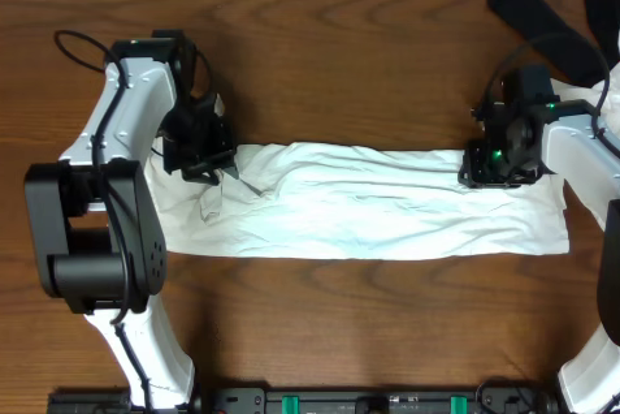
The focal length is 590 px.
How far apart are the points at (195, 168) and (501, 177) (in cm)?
41.9
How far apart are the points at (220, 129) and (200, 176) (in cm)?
7.5
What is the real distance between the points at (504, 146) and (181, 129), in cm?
42.0
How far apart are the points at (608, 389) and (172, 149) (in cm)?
60.3
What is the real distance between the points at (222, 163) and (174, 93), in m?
0.16
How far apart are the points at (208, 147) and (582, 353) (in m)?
0.51
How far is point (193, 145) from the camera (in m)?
0.77
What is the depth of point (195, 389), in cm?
71.1
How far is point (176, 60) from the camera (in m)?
0.66
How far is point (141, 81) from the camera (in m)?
0.61
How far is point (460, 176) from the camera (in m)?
0.92
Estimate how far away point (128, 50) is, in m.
0.65
